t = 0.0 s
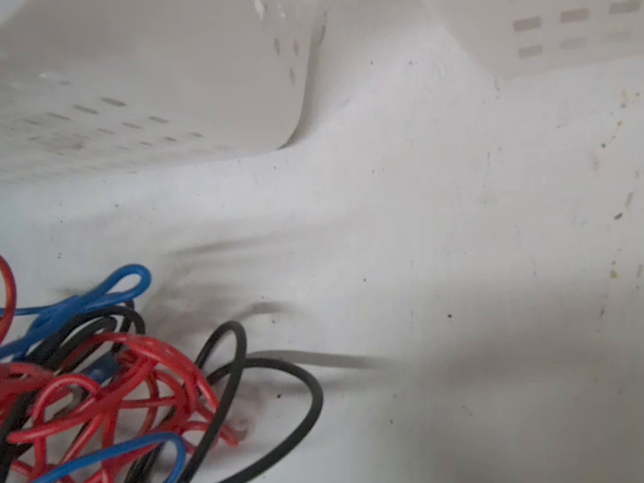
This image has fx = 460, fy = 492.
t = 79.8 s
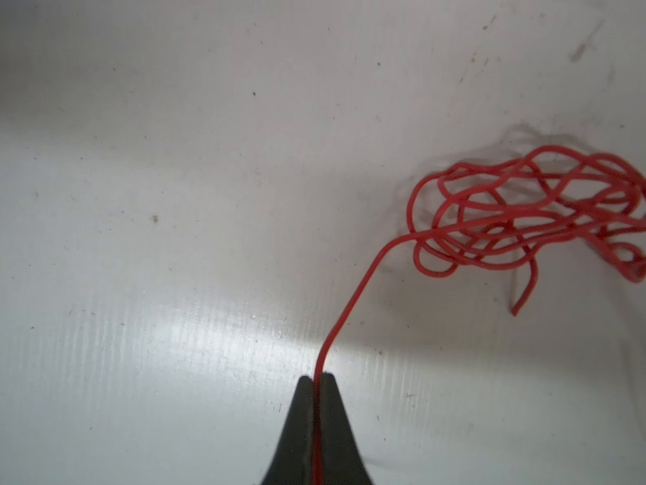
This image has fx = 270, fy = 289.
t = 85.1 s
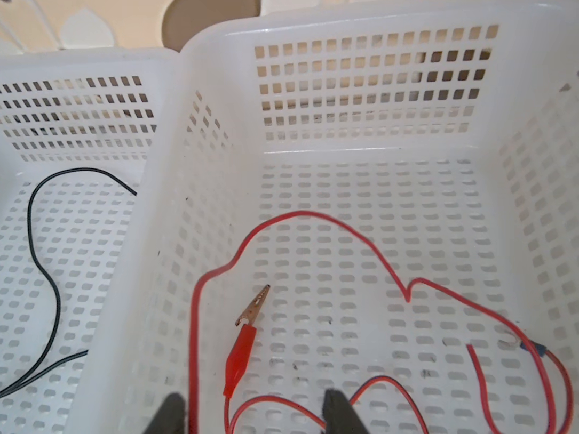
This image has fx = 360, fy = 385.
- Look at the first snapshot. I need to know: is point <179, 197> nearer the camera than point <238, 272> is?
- no
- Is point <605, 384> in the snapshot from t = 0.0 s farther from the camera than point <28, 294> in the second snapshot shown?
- no
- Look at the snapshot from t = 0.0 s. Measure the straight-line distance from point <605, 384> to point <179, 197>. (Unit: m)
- around 0.169 m
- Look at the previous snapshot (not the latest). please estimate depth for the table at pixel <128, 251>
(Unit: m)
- around 0.151 m
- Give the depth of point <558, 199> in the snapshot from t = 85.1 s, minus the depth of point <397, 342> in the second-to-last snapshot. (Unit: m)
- 0.086 m
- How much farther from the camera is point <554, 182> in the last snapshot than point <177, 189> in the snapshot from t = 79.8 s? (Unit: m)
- 0.090 m
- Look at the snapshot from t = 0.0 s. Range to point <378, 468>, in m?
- around 0.130 m
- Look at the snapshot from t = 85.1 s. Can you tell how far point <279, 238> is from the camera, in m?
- around 0.284 m
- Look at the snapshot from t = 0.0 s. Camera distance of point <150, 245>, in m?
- around 0.203 m
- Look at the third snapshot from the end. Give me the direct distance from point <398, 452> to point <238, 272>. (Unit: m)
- around 0.084 m
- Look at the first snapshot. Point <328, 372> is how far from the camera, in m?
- around 0.147 m
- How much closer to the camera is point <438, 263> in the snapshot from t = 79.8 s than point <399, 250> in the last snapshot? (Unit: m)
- 0.128 m
